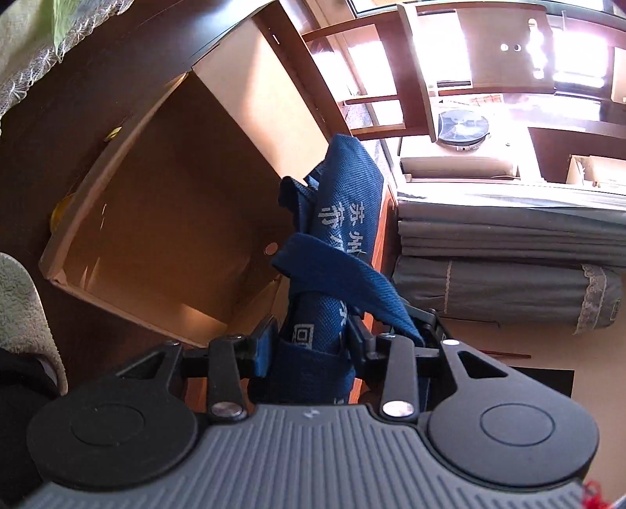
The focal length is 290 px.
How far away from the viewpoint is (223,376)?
7.4 centimetres

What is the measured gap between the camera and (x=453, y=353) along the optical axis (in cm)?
8.3

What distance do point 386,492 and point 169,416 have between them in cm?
4.8

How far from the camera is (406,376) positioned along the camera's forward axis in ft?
0.240

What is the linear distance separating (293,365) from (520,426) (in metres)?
0.093

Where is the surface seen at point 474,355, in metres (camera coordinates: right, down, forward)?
(0.052, 0.032, 0.080)

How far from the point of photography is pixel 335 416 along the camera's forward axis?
58 mm

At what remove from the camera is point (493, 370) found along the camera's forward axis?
2.80 inches

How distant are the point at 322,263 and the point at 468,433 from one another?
0.330ft

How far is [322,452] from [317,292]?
0.091m

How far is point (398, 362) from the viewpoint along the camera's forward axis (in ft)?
0.268

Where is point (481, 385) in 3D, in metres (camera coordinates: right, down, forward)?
(0.043, 0.033, 0.061)

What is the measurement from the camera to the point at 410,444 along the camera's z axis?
0.150ft

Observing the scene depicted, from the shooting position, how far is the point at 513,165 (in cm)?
182.5

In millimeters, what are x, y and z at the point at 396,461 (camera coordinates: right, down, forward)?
(15, 38, 43)

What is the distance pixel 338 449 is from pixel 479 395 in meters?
0.037

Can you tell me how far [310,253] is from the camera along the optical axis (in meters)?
0.138

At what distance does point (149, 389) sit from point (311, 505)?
0.049 metres
